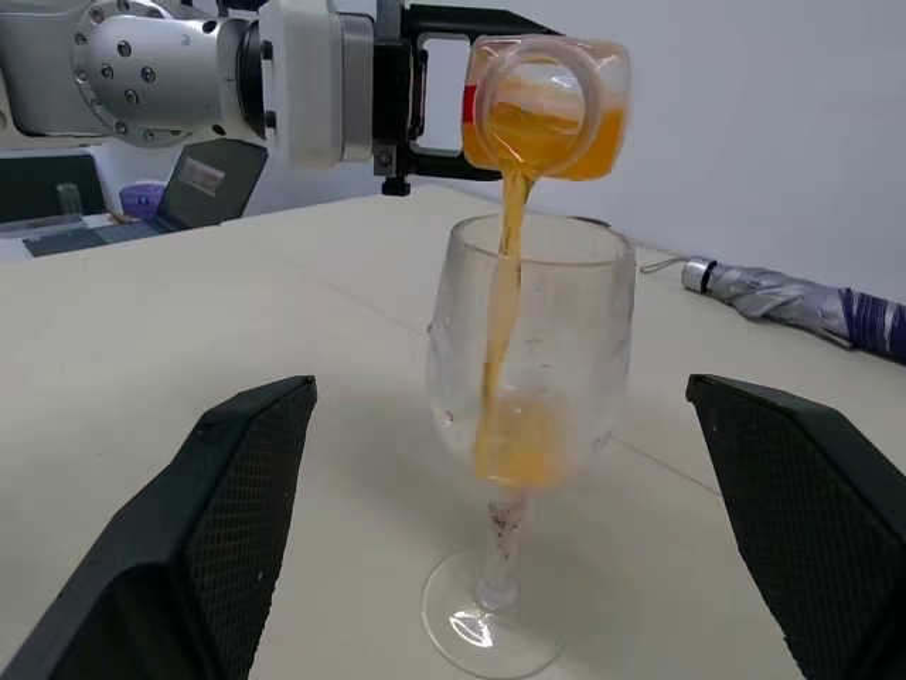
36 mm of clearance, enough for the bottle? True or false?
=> False.
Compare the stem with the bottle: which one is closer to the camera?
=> bottle
